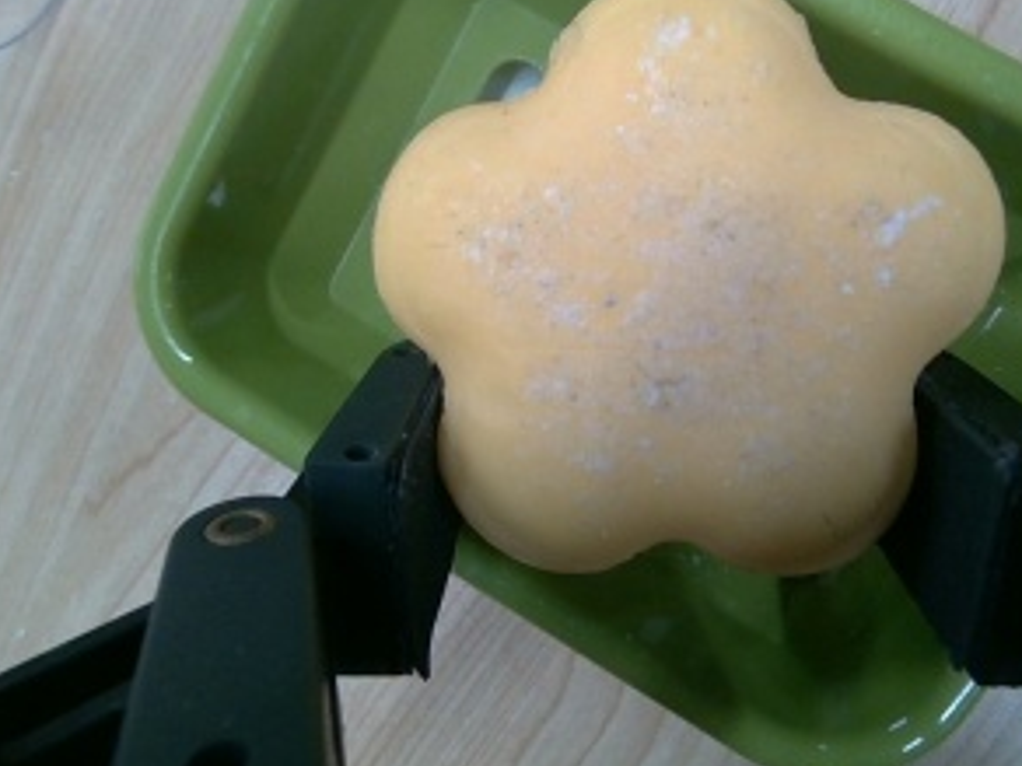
Against the green soap dish at (799, 666), in depth from the camera, the flower-shaped orange soap is closer.
Looking at the image, the flower-shaped orange soap is positioned relative to the green soap dish at (799, 666) in this vertical direction: up.
